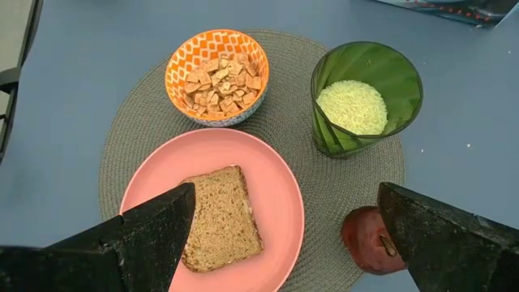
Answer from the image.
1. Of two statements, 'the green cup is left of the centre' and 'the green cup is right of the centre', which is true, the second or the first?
the second
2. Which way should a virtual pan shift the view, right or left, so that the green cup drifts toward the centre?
right
